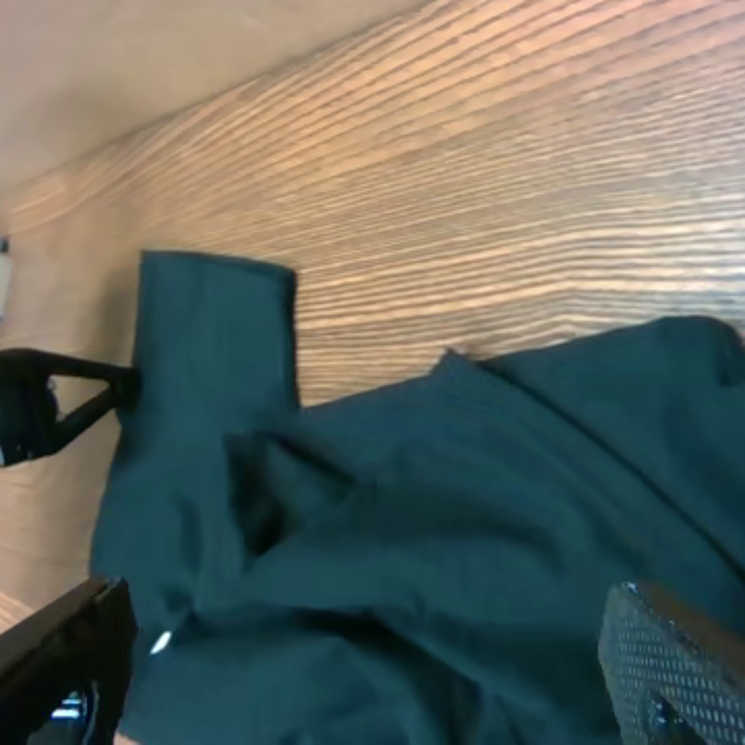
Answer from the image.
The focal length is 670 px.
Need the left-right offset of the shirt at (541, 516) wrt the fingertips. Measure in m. 0.069 metres to the right.
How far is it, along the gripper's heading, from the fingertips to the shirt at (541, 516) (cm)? About 14.9 centimetres.
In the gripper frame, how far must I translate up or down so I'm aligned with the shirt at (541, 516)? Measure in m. 0.094 metres down.
